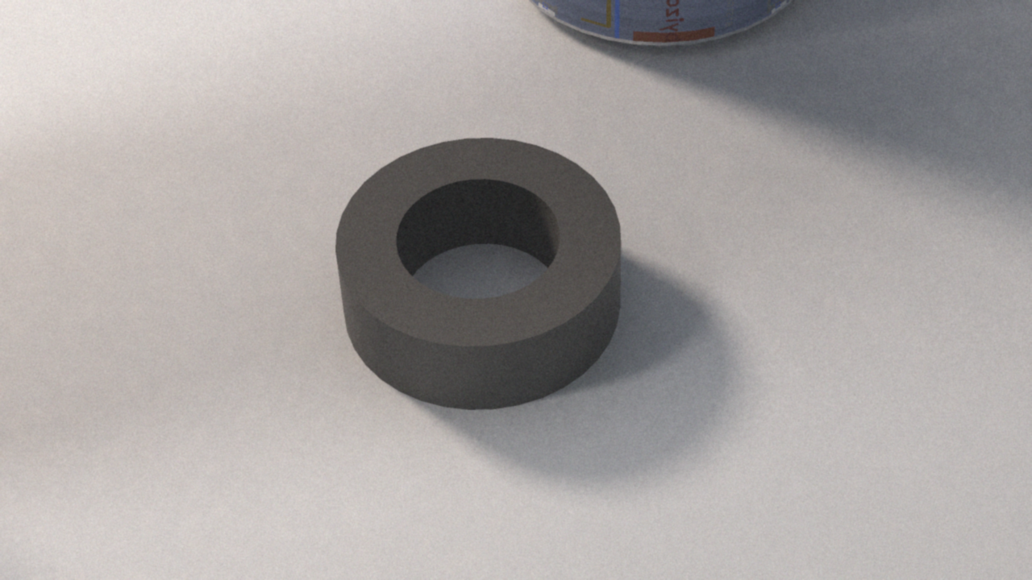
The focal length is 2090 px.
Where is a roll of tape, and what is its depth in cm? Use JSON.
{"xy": [483, 333], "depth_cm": 39.1}
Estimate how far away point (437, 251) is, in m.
0.430
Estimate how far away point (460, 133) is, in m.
0.454
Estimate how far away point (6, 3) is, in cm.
48.8
